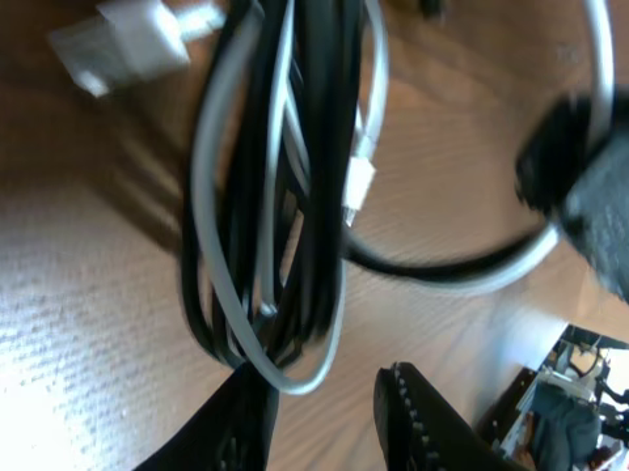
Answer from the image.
Depth comparison of pixel (173, 32) and pixel (459, 432): the farther is pixel (173, 32).
Along the camera's viewing axis, pixel (379, 76) is 192 mm out.
Pixel (267, 240) and pixel (379, 76) are 97 mm apart.
In the real scene, pixel (459, 432) and pixel (243, 288) are separated by 99 mm, point to point.
Comparing pixel (83, 258) and pixel (312, 302), the smaller distance from the camera belongs to pixel (83, 258).
From the viewpoint of this photo, pixel (267, 240) is 149 mm away.
Pixel (243, 288) has a depth from the camera of 149 mm.
